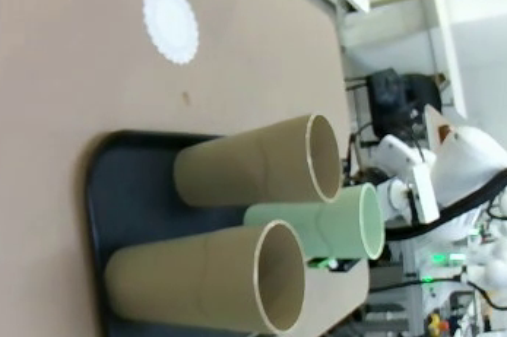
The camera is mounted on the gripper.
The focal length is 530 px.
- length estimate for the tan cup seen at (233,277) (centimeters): 16.7
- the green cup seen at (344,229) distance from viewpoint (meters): 0.599
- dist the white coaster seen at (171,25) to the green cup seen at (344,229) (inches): 11.9
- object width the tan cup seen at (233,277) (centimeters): 7.1
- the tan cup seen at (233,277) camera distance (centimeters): 36.6
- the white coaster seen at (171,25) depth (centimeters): 57.0
